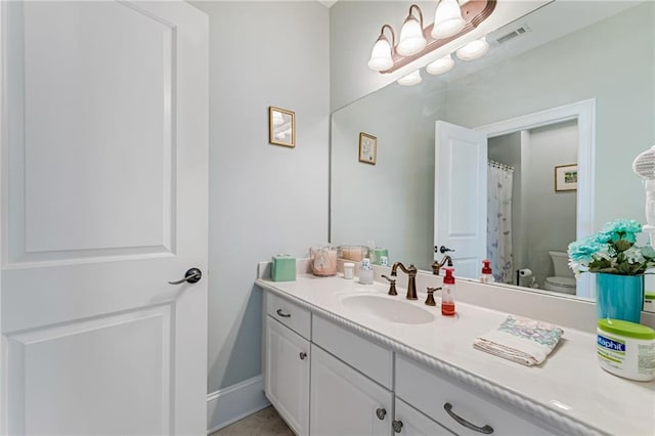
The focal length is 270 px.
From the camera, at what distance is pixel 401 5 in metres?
1.49

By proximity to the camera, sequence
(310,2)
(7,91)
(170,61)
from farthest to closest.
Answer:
(310,2), (170,61), (7,91)

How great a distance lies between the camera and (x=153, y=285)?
1.07 metres

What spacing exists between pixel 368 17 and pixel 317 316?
1.77 m

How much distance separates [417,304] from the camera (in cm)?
119

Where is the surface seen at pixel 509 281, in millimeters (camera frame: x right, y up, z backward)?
(720, -254, -1083)

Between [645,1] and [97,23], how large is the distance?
177 cm

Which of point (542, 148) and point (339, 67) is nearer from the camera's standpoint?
point (542, 148)

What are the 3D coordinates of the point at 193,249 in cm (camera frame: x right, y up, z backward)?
(-57, -13, -118)

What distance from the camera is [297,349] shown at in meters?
1.29

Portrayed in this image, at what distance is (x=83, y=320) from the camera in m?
0.95

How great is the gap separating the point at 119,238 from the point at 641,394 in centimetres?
151

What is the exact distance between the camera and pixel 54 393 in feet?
2.98

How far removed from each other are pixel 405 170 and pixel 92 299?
1.49 meters

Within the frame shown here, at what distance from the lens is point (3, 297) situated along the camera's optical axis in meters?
0.81

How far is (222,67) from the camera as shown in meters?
1.53

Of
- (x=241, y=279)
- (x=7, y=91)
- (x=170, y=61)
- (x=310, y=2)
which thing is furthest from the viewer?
(x=310, y=2)

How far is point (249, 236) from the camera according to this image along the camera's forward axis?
1.61m

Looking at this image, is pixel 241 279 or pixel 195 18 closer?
pixel 195 18

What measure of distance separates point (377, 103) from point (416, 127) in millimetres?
347

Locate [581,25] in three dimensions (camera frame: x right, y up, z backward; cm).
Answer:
(87, 66, -93)

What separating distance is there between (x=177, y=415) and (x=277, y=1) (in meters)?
2.29

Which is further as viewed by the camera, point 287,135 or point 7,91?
point 287,135
